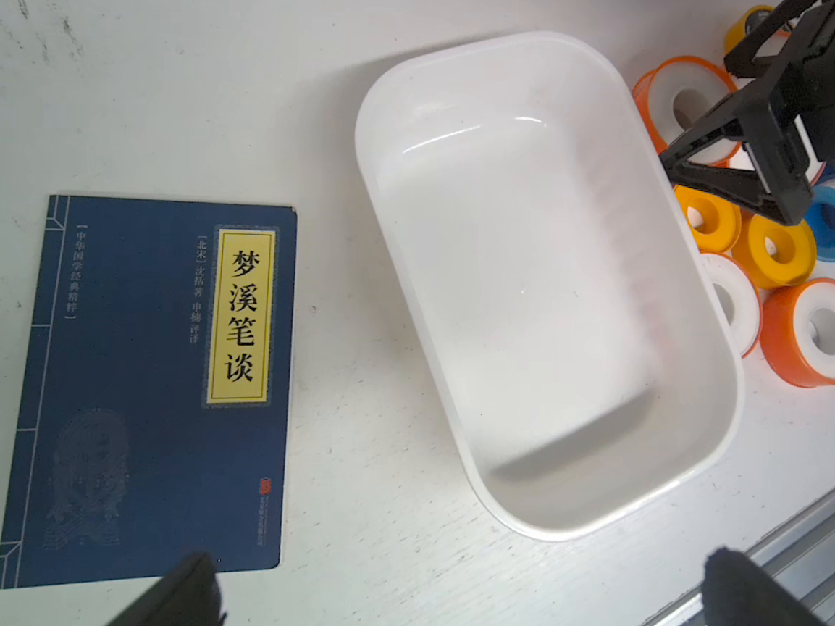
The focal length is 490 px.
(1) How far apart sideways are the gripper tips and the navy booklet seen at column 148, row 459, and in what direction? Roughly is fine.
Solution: Left by 167mm.
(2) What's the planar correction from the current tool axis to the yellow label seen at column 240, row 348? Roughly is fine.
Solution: Left by 129mm, down by 54mm.
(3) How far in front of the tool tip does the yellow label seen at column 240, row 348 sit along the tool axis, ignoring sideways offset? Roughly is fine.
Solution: 165mm.
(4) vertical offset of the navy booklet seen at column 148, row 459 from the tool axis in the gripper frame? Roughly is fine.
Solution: Down by 91mm.
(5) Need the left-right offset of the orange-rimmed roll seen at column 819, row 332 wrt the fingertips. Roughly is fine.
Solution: Right by 245mm.
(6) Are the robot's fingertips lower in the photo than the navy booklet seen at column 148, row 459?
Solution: Yes.
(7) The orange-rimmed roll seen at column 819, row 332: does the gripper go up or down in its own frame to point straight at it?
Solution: Down.
